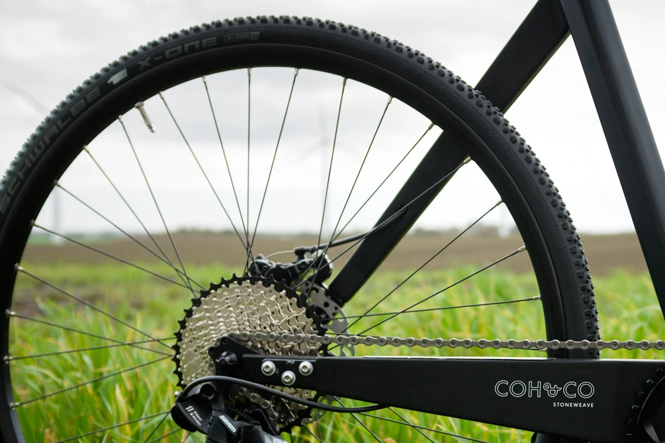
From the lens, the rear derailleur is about 69.1 cm away.
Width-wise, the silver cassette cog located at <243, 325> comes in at 15.9 cm.
